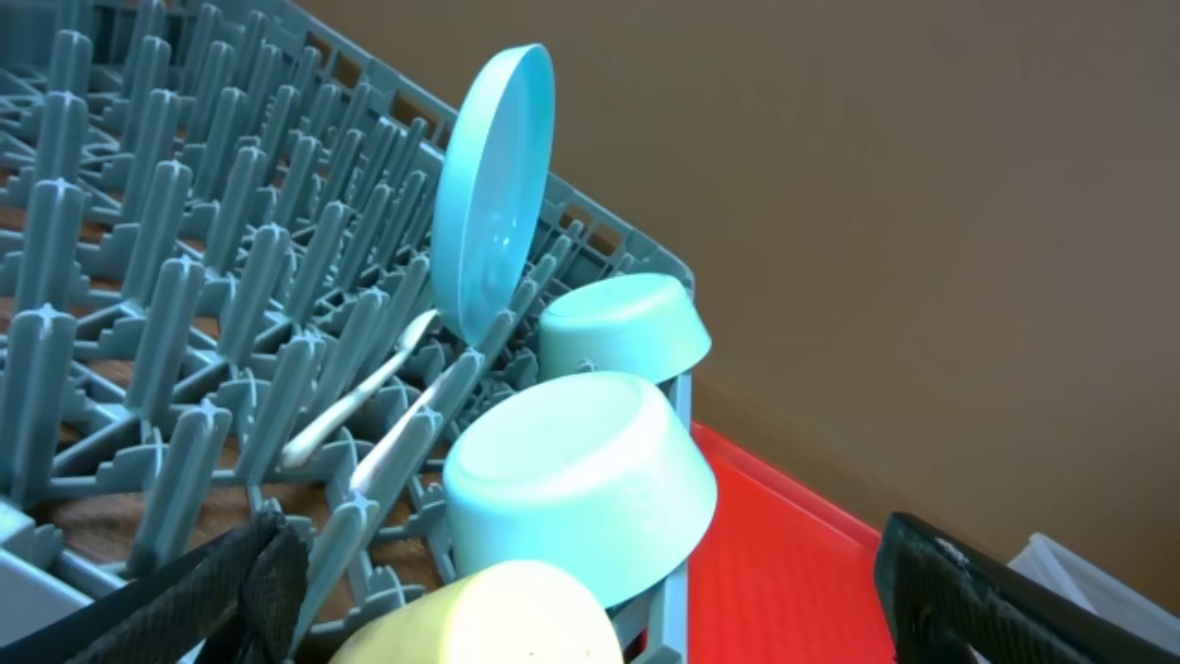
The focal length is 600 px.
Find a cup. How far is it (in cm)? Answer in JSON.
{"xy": [579, 480], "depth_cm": 21.4}
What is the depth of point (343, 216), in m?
0.315
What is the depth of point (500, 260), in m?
0.408
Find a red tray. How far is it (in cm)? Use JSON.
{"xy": [784, 607], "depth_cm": 39.8}
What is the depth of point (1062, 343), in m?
0.586
